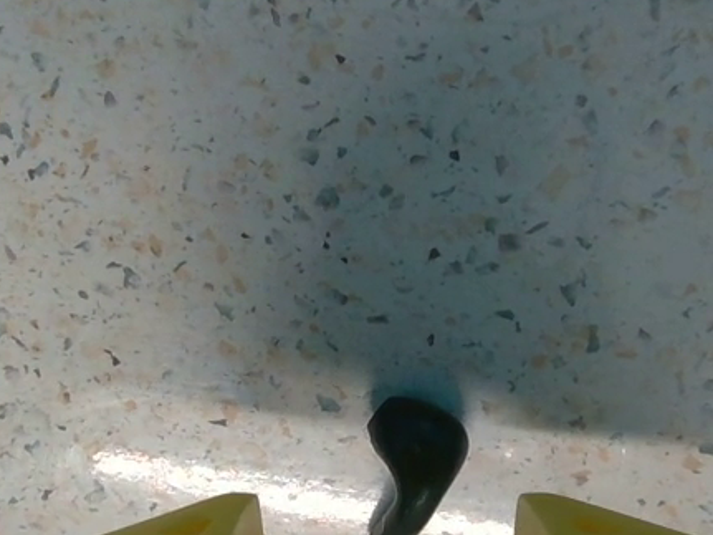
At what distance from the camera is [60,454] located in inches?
4.70

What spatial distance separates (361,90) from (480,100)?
1.8 centimetres

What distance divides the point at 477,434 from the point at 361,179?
1.84 inches

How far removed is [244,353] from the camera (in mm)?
110

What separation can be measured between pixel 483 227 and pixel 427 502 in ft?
0.142

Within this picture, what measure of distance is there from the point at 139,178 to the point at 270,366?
1.48 inches

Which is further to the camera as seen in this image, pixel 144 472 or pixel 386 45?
pixel 144 472

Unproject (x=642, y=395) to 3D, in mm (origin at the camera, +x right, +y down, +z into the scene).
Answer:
(47, 21, 103)

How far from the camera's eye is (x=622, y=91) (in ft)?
0.308

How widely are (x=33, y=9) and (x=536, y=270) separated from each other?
0.088 meters

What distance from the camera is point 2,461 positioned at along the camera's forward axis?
121 mm

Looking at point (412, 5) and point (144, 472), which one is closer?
point (412, 5)

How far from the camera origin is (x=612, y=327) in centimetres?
10.1

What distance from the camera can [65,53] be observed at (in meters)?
0.103

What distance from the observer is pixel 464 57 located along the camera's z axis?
9.6cm

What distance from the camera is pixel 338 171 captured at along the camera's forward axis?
102mm

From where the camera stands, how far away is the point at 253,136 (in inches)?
4.02

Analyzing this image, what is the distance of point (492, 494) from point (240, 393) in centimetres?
4.7

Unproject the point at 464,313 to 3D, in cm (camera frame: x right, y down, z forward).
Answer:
(1.7, 0.8, 10.4)

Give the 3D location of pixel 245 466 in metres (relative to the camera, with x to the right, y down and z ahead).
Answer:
(-0.020, 0.035, 0.115)

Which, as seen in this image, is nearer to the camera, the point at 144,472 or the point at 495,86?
the point at 495,86
